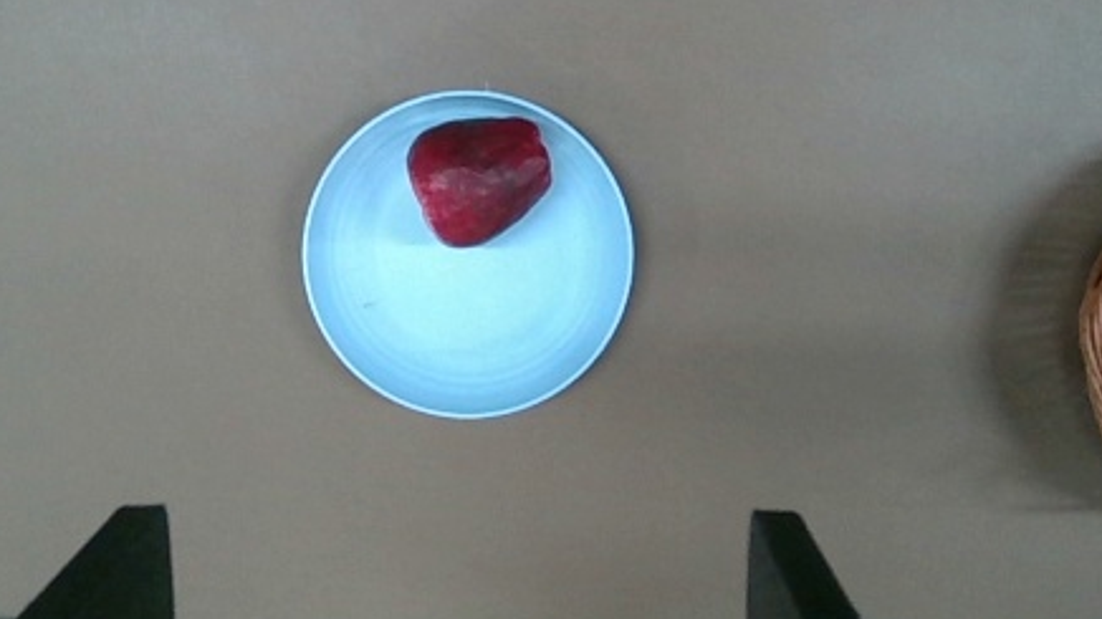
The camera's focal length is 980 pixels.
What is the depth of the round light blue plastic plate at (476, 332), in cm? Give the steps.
Actual size ≈ 19.8 cm
Edges: (304, 255), (633, 255)
Apparent size = 633 − 304 = 329 px
Distance from the camera = focal length × actual size / apparent size = 980 × 19.8 / 329 = 59.0 cm
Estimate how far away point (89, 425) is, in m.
0.62
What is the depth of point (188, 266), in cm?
61.1
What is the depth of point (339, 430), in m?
0.62
